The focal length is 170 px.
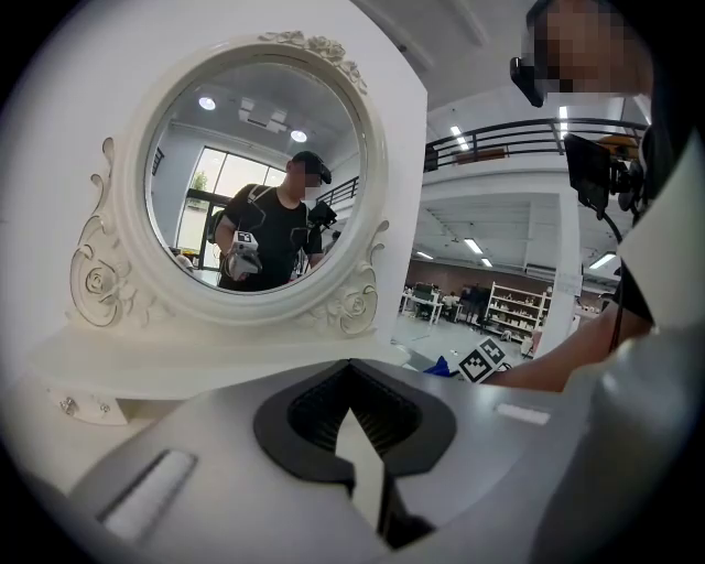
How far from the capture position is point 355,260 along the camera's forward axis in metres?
0.378

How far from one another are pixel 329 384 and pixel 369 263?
0.348 metres

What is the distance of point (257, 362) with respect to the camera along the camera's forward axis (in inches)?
9.88

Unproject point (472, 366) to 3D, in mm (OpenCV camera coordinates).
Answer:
(248, 174, 265)

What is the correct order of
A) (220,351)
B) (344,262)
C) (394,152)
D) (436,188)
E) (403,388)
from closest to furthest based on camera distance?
(403,388)
(220,351)
(344,262)
(394,152)
(436,188)

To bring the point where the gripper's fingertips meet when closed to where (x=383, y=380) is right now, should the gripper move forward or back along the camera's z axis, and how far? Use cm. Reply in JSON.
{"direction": "back", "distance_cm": 3.2}

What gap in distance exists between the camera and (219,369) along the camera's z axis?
0.202 meters

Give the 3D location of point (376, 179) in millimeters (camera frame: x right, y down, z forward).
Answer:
(70, -247, 370)

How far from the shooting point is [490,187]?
160.9 centimetres

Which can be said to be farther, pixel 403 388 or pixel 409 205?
pixel 409 205

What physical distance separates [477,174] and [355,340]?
105.29 inches

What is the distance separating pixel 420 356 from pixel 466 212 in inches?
109.79

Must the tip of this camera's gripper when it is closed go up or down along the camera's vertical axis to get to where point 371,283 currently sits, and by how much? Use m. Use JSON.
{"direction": "up", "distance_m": 0.042}

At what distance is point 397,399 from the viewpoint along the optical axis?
6.5 centimetres

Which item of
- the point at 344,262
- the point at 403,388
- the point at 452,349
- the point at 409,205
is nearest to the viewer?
the point at 403,388

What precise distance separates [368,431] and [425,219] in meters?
4.019

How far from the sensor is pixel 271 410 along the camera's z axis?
0.052 m

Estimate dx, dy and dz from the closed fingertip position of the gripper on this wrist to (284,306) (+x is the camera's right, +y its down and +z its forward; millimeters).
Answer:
(-125, -2, 187)

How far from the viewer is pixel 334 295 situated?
0.371 metres

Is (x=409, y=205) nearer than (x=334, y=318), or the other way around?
(x=334, y=318)

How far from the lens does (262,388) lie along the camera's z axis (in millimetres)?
67

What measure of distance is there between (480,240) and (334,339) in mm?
4700

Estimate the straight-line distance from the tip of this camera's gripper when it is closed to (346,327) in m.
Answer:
0.303

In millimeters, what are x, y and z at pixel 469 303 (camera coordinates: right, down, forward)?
(3993, 790, 4710)

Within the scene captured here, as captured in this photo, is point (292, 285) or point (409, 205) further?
point (409, 205)

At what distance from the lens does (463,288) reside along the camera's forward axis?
4714mm

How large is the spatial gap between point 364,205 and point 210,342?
1.411 ft
